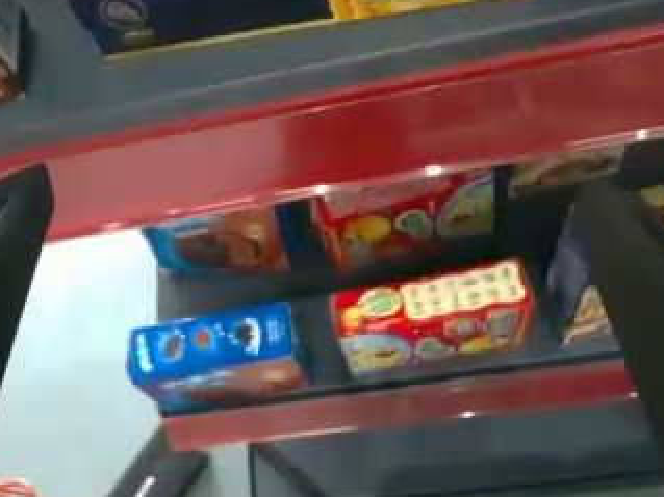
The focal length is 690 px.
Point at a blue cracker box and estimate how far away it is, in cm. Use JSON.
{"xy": [219, 358], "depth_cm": 52.9}
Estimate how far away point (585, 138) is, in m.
0.234
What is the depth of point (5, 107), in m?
0.251
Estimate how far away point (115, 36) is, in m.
0.240
